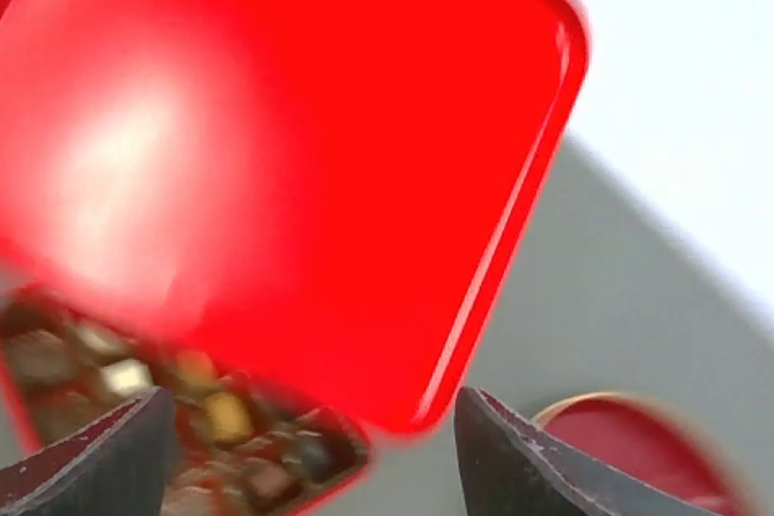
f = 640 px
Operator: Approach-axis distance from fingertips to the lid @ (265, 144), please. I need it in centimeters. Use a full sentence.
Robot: The fingertips would come level with the lid @ (265, 144) after a forward move of 9.9cm.
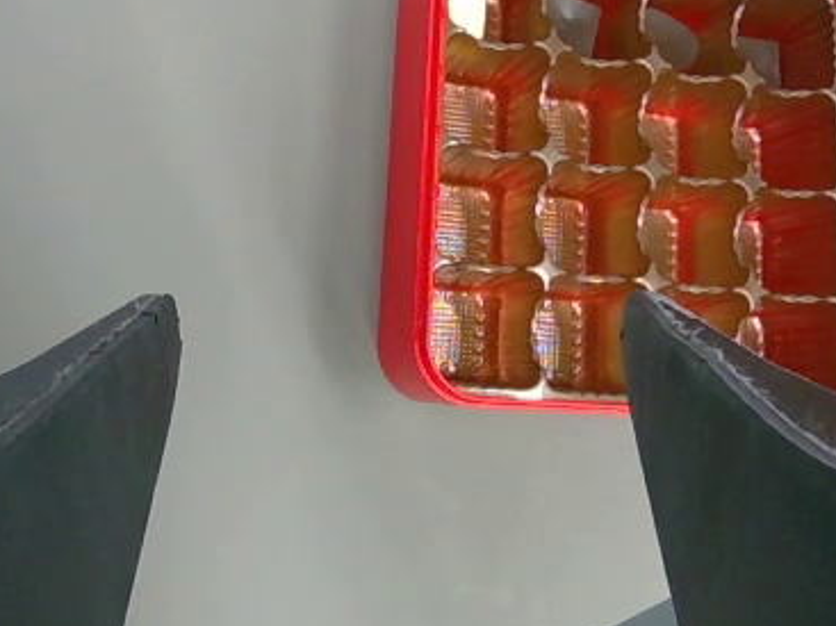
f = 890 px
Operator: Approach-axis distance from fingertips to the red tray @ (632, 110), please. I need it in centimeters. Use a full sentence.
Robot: The fingertips would come level with the red tray @ (632, 110) after a forward move of 18.2cm.
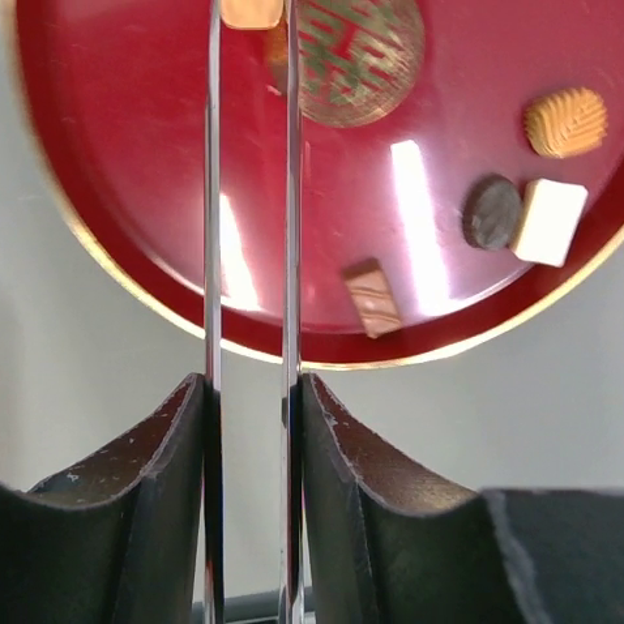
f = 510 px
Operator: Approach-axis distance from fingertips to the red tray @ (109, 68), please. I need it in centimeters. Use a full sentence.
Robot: The fingertips would come level with the red tray @ (109, 68) after a forward move of 16.8cm.
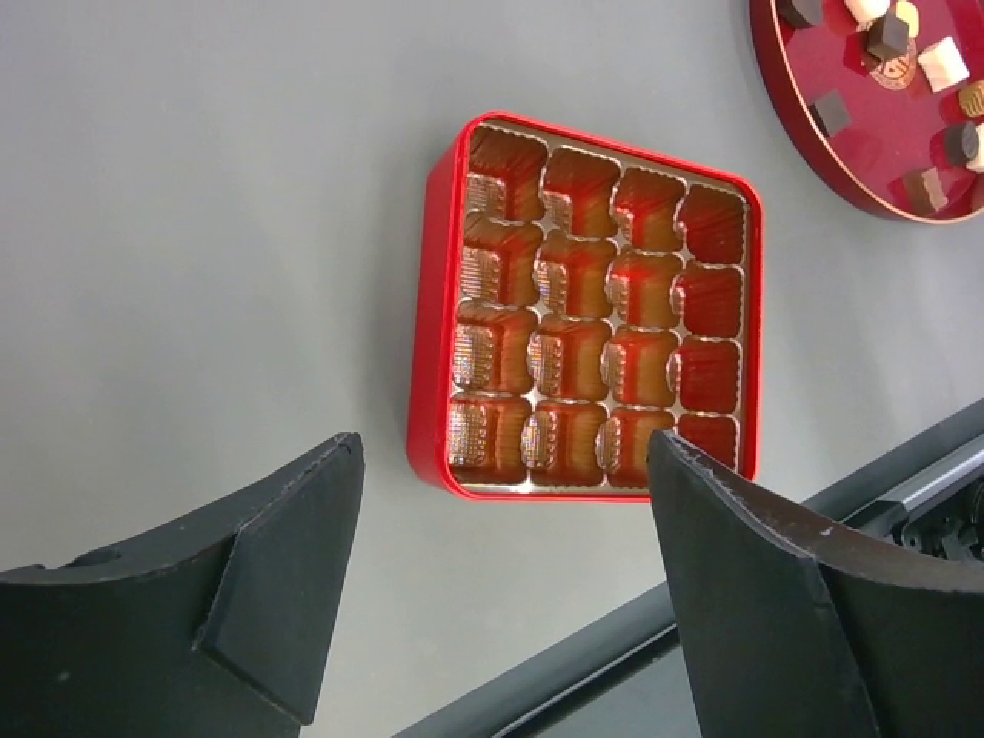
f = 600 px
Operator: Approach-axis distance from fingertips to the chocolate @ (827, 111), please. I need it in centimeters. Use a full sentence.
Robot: The fingertips would come level with the chocolate @ (827, 111) after a forward move of 33.4cm.
